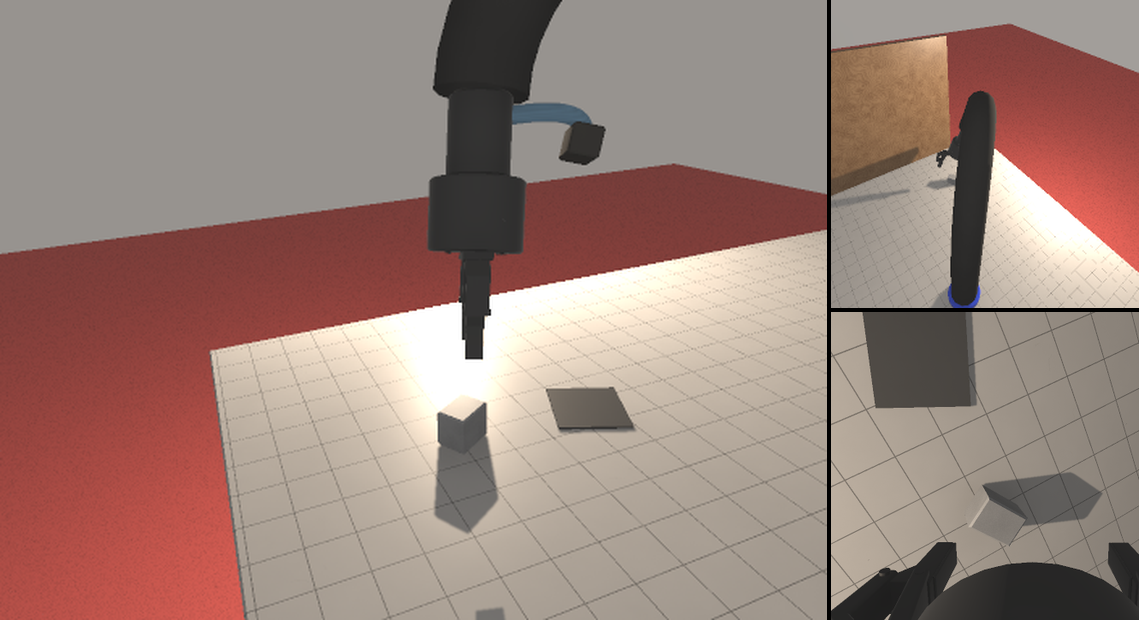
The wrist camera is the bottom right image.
Question: How far is the block seen at (994,516) to the tile seen at (918,359) (centimeters)? Just the number.
Answer: 12.3

Question: Find out if the block seen at (994,516) is farther than 40 cm from the camera
(yes/no)
Answer: no

Question: Which is nearer to us in this shot, the spot at (1138,493) or the spot at (864,479)?
Answer: spot at (864,479)

Question: Distance of the tile seen at (918,359) from the lens (centimeters)? Just the number.
Answer: 20.7

Question: Find the distance between the spot at (905,458) and the camera. (Unit: centimeters) Just the number.
Answer: 22.4

Question: I need to know if the spot at (922,452) is closer than 14 cm to the camera. (yes/no)
Answer: no

Question: How far from the camera would you say the spot at (1016,313) is (centimeters)? Just the number.
Answer: 21.2

